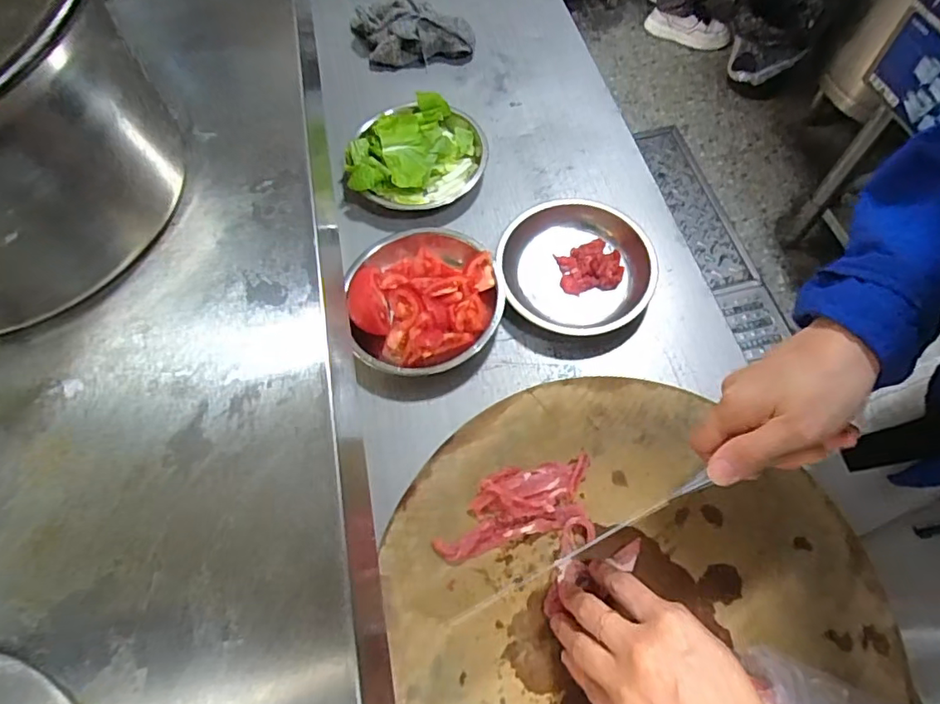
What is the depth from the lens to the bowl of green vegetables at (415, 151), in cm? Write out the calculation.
Edges: (345, 151), (485, 151)
True size across the line of sight ≈ 15.4 cm
Size in pixels = 485 - 345 = 140 px
Focal length ≈ 550 px
Depth = focal length × true size / size in pixels = 550 × 15.4 / 140 = 60.5 cm
